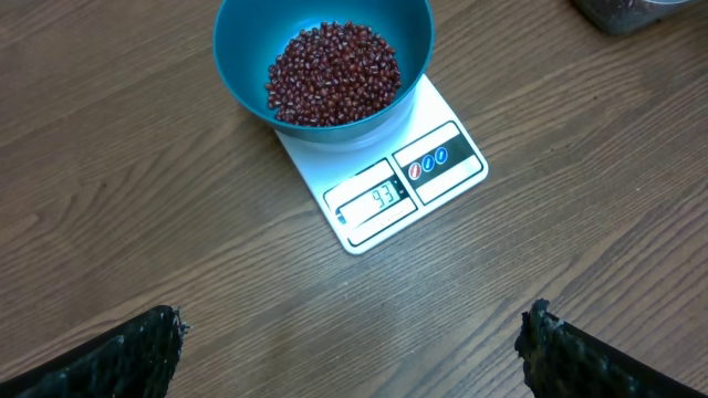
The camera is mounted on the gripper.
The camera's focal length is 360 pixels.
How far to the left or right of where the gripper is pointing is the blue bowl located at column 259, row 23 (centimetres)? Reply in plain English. The horizontal offset in the image from the tool tip to the blue bowl is 8.4 centimetres left.
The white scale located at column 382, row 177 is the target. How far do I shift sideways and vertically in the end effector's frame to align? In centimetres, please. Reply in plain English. The sideways and vertical offset from the gripper's axis to the white scale located at column 382, row 177 is 2.4 centimetres right and 5.2 centimetres down.
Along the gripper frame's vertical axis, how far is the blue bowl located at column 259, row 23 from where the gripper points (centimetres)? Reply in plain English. In the end effector's frame, the vertical correction needed to align with the blue bowl located at column 259, row 23 is 7.3 centimetres up.
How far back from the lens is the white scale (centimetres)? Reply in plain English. The distance between the camera and the white scale comes out to 32.5 centimetres.
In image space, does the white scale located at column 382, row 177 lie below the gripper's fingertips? No.
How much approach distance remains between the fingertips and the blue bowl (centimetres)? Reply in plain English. To be level with the blue bowl, the gripper must still advance 27.8 centimetres.
